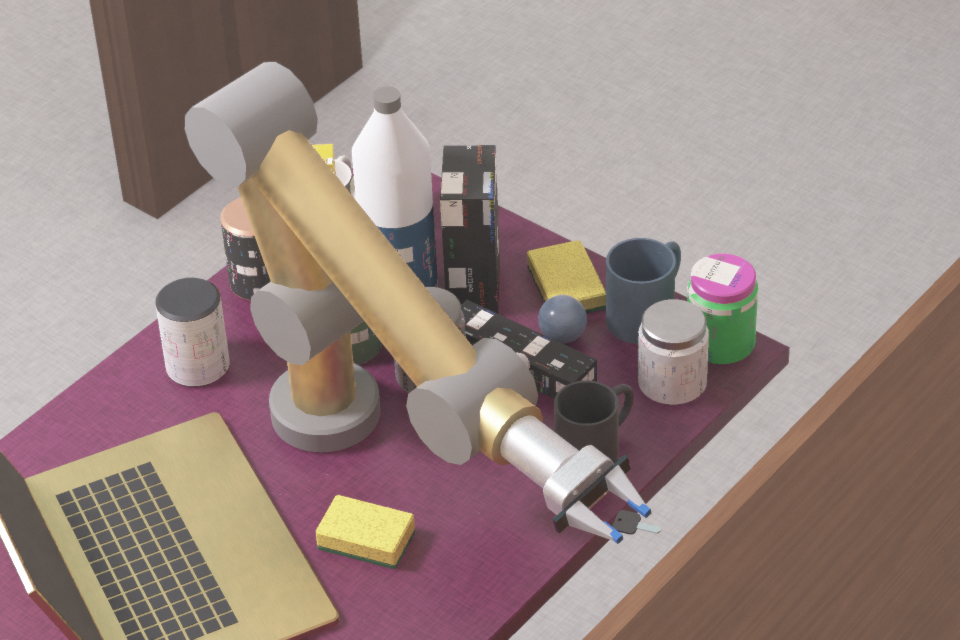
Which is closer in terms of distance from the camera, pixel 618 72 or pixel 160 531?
pixel 160 531

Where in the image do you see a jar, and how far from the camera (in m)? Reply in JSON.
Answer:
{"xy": [673, 352], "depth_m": 2.758}

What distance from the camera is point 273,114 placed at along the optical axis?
2564 mm

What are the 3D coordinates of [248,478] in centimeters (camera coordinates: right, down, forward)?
(-25.5, 17.5, 273.6)

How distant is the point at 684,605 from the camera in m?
2.234

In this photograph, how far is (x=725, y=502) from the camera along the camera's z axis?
2249 millimetres

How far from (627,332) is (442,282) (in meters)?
0.245

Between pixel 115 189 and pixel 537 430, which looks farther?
pixel 115 189

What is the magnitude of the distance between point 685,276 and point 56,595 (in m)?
2.135

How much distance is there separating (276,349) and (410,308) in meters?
0.205

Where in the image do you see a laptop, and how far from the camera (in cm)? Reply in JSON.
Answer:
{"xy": [161, 543], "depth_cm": 266.7}

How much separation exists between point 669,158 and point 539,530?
2067mm

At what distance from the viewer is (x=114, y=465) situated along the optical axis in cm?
275.7

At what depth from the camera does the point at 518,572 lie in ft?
8.649

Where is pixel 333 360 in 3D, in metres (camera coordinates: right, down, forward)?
(-0.161, 0.044, 2.721)

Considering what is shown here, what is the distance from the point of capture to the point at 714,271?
2817 millimetres

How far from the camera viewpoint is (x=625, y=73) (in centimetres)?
485.7

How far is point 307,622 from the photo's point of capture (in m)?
2.579

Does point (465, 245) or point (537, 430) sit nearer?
point (537, 430)
